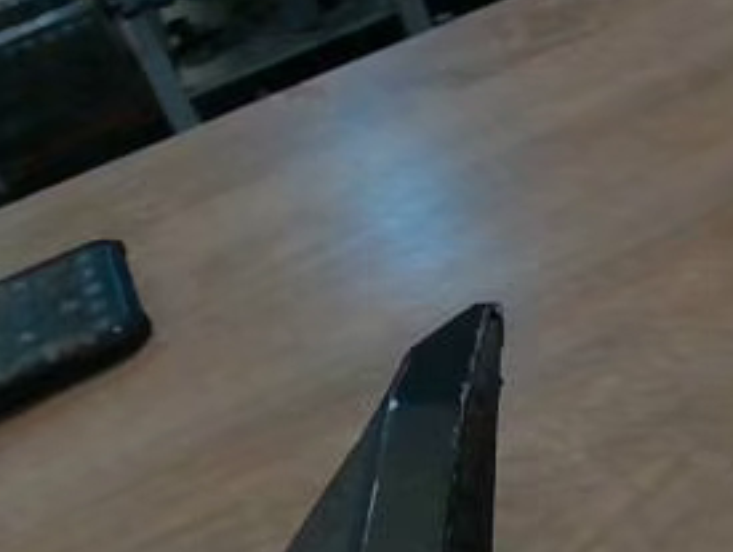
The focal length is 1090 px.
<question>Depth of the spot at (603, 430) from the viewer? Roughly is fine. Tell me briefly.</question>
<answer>0.30m from the camera.</answer>
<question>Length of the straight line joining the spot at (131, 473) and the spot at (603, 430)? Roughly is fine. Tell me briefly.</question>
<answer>Around 0.15m.</answer>
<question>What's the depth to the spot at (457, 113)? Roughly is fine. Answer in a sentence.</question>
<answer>The depth is 0.48m.</answer>
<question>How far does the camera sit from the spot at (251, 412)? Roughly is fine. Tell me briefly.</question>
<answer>About 0.36m.</answer>
